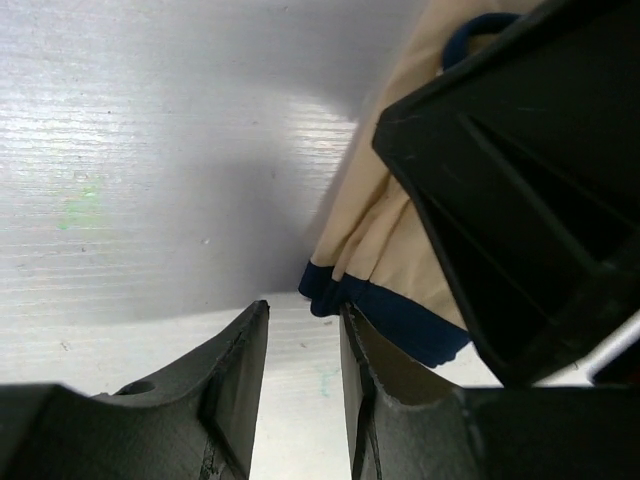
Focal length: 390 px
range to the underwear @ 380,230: 14 centimeters.
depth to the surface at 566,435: 3 centimeters.
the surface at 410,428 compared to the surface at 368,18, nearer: The surface at 410,428.
